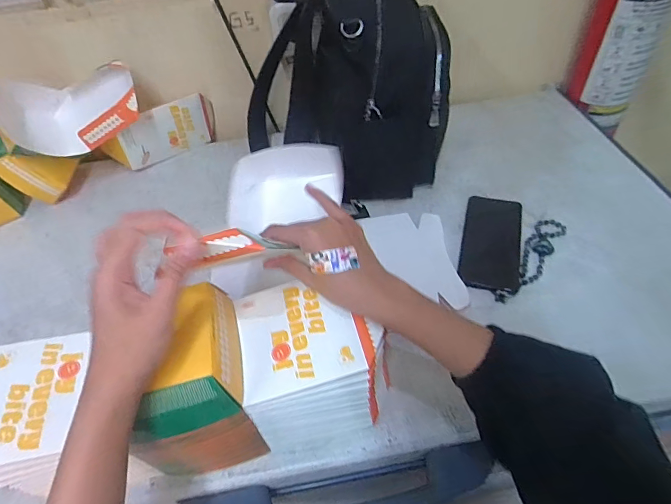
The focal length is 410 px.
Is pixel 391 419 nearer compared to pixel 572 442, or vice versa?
pixel 572 442

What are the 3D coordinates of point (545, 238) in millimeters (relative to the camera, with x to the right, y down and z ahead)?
(288, -19, 566)

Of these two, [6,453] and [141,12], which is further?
[141,12]

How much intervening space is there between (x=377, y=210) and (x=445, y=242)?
0.375ft

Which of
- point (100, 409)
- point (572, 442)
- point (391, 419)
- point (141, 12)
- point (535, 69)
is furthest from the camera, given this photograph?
point (535, 69)

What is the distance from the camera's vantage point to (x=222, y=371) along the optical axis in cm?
32.0

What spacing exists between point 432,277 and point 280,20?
0.457 meters

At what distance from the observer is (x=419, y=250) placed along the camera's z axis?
562 millimetres

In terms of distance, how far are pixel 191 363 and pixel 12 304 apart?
42.9 centimetres

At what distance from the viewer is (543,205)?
0.623 metres

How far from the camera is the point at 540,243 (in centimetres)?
56.2

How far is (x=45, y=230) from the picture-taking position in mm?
676

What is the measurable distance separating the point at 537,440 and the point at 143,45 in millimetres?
786

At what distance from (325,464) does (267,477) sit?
2.33 inches

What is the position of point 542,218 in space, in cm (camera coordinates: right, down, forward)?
(30.1, -4.9, 59.9)

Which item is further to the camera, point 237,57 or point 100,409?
point 237,57

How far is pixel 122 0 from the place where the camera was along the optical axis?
635 millimetres

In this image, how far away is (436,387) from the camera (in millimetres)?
450

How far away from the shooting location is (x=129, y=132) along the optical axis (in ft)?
2.280

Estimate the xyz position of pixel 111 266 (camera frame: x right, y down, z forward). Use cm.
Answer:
(-14.5, 0.9, 26.7)

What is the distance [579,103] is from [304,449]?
0.794m

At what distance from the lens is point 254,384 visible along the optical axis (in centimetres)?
34.6

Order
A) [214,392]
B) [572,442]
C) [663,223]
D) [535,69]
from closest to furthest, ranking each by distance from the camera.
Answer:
[214,392]
[572,442]
[663,223]
[535,69]
